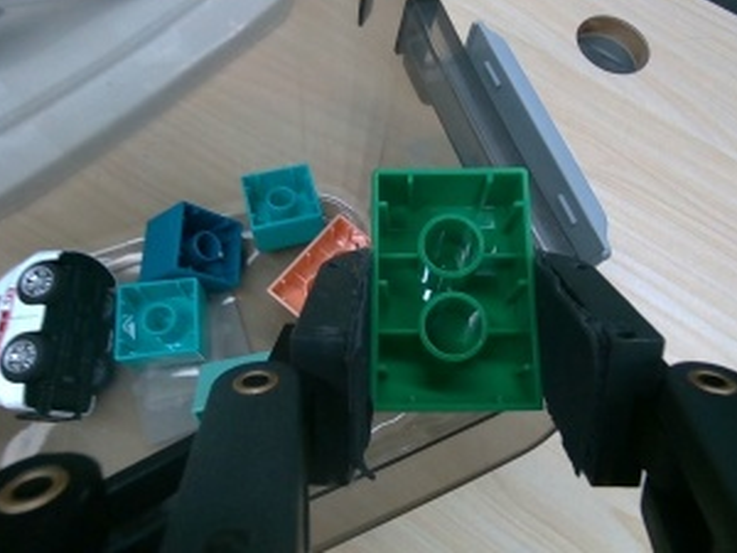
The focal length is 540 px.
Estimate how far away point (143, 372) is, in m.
0.23
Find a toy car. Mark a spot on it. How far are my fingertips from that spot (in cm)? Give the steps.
Where the fingertips would meet: at (449, 289), depth ~ 11.2 cm
Toy car: at (35, 330), depth ~ 19.0 cm
Forward = object depth - fingertip depth = 19.0 - 11.2 = 7.8 cm
Right of the fingertips ~ -14.2 cm
Down from the fingertips ~ 2.0 cm
Straight-line distance = sqrt(forward**2 + right**2 + down**2) = sqrt(7.8**2 + (-14.2)**2 + 2.0**2) = 16.3 cm
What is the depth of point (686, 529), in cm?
6.2
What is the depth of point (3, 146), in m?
0.25
